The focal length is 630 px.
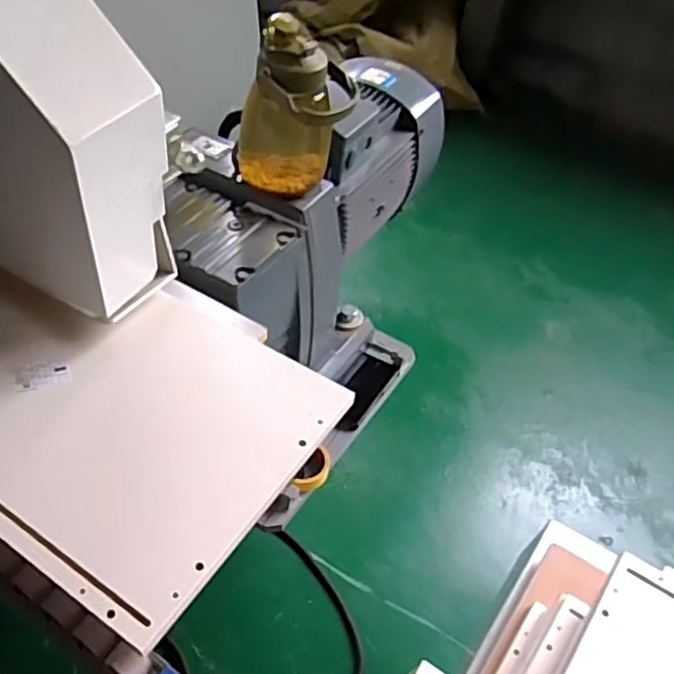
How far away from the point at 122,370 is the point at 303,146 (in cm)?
38.8

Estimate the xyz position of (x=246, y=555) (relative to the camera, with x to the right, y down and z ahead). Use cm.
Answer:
(-20.7, 50.6, 139.8)

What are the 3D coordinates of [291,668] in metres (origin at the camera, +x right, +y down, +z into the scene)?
(-0.093, 0.718, 1.287)

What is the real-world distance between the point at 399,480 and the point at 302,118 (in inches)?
45.03

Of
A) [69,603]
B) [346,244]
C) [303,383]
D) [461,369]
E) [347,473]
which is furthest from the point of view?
[461,369]

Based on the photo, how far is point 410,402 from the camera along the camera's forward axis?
1853 mm

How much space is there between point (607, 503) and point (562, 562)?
0.91 meters

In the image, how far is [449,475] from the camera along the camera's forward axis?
1.76 m

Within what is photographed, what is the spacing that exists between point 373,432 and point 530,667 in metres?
1.00

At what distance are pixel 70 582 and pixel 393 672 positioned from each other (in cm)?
107.8

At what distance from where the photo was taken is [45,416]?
598 mm

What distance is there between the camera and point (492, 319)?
2.28 m

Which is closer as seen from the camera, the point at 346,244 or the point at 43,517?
the point at 43,517

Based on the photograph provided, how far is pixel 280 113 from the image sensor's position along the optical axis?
83.1 cm

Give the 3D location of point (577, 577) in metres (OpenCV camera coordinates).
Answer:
(0.334, 0.342, 0.919)

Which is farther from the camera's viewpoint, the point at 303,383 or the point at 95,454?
the point at 303,383

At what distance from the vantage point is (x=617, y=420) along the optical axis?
6.508 feet

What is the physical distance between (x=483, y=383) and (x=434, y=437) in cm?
28.1

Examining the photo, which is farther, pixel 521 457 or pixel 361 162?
pixel 521 457

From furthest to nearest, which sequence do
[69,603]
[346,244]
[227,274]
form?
[346,244], [227,274], [69,603]

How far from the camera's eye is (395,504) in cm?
169.5

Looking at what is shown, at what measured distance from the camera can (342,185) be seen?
3.461 feet

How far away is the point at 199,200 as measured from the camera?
0.91 metres
